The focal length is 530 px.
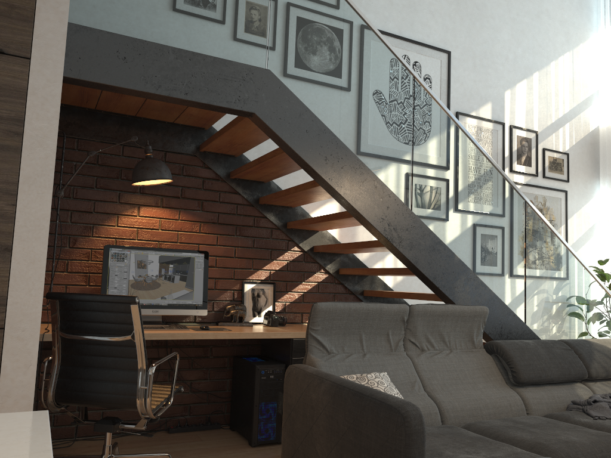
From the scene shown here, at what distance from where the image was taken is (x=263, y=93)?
2951mm

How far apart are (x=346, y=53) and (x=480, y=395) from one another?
219 cm

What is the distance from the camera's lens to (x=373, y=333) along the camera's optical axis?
9.99ft

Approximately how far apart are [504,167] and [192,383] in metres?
3.72

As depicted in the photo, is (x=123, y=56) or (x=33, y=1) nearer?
(x=33, y=1)

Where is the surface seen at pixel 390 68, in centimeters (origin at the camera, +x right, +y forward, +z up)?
(55, 343, 104)

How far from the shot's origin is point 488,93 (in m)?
5.44

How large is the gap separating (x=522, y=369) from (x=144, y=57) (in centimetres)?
279

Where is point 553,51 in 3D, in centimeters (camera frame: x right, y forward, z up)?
(279, 595, 200)

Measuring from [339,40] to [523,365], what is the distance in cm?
230

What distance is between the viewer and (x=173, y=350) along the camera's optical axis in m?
3.81

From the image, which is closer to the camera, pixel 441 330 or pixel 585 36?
pixel 441 330

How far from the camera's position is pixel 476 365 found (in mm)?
3238

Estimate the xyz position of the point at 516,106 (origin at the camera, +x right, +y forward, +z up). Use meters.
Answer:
(2.24, 5.61, 1.30)

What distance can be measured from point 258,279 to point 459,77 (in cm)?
291

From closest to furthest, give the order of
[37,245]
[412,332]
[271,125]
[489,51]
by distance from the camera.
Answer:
[37,245] → [271,125] → [412,332] → [489,51]

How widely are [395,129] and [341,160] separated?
50 cm

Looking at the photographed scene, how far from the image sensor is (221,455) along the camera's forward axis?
10.7ft

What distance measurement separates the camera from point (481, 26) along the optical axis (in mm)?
5460

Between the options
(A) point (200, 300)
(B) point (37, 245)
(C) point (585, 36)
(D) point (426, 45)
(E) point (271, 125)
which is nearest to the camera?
(B) point (37, 245)

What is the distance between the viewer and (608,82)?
19.8 feet

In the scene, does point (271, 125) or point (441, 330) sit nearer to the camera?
point (271, 125)

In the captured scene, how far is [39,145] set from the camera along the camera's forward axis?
7.46ft
